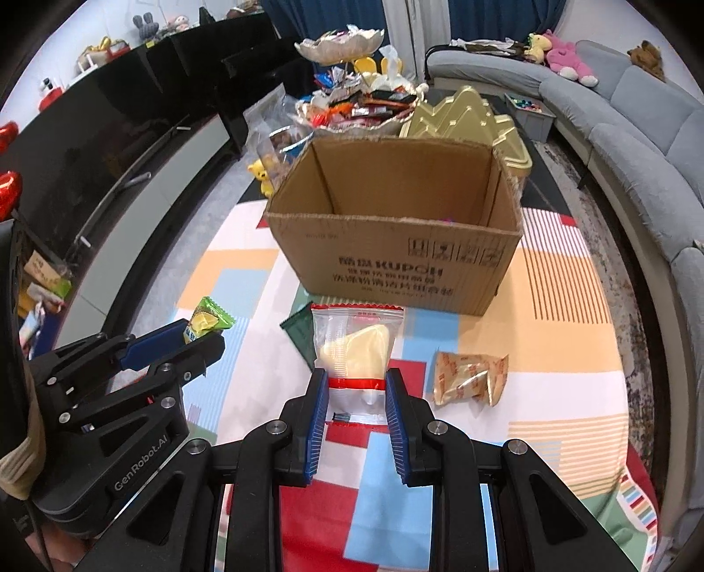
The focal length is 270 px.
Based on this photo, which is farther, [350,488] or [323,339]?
[350,488]

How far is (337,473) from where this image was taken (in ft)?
0.819

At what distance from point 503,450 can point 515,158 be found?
39.5 centimetres

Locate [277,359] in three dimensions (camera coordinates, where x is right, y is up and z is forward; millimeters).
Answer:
(-100, -72, 330)

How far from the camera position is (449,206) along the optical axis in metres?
0.345

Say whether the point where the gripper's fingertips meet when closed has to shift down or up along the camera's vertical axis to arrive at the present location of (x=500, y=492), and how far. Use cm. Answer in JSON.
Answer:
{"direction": "down", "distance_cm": 1.8}

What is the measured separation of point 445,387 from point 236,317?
29.9 centimetres

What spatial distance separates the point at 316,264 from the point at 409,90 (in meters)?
0.478

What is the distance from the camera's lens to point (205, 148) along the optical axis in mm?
1224

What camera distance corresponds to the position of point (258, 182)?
1.836ft

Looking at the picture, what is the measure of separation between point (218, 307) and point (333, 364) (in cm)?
8.6

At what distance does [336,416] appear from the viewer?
124mm

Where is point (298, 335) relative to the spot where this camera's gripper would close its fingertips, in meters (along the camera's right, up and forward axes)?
(-0.073, -0.004, 0.202)

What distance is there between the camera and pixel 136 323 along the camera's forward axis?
3.244 feet

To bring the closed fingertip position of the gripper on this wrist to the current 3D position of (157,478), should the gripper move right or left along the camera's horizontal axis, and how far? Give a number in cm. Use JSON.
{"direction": "left", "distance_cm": 5.5}

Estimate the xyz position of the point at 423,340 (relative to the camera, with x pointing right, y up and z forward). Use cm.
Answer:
(7.9, -4.4, 31.0)

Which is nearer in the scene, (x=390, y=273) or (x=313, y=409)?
(x=313, y=409)

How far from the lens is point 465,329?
30.7 cm

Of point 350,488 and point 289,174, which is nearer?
point 350,488

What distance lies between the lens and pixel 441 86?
130.2 centimetres

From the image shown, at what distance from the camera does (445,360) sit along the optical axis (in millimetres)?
278

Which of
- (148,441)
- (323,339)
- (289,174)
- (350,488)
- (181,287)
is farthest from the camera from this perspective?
(181,287)

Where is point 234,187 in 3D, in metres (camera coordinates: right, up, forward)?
(-0.705, 0.670, 1.363)

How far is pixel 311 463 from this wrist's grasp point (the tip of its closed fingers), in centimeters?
6.2

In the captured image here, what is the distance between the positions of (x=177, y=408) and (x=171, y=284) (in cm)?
126.1

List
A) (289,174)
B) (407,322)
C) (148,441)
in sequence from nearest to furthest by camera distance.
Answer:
(148,441)
(289,174)
(407,322)

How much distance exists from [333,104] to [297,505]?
745 millimetres
